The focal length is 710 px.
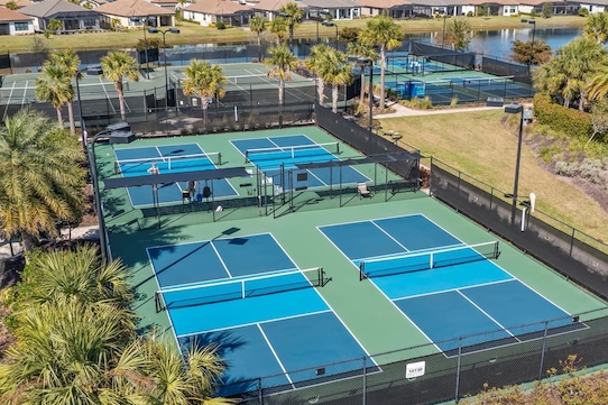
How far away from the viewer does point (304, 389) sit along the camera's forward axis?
15297 millimetres

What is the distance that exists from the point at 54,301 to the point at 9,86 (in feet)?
155

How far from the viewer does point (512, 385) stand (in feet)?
56.8

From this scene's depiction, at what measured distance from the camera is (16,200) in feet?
63.9

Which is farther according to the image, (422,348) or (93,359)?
(422,348)

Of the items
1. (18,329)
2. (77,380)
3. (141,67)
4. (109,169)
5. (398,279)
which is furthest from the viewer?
(141,67)

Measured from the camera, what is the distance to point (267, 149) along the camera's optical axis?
3949 cm

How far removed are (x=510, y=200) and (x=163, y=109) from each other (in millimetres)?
23165

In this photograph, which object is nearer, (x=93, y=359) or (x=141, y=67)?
(x=93, y=359)

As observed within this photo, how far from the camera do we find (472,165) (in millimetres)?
37110

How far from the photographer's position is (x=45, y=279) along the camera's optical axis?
15506mm

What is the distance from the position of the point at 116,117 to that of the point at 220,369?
100 feet

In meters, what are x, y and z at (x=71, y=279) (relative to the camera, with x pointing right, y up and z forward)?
(-5.01, -1.67, 15.28)

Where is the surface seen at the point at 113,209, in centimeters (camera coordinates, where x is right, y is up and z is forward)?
(-826, -29, 3085)

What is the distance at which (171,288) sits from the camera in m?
23.1

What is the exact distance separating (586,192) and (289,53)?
21928mm

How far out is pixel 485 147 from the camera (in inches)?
1583

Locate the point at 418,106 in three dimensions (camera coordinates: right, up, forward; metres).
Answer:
(8.10, 6.79, 49.58)

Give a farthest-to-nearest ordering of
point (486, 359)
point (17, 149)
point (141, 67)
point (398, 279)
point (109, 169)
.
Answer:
point (141, 67)
point (109, 169)
point (398, 279)
point (17, 149)
point (486, 359)

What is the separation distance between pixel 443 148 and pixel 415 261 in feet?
53.9

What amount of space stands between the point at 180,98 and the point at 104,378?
38438mm

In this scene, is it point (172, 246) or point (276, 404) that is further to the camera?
point (172, 246)

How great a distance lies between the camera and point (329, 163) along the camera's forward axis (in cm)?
3003
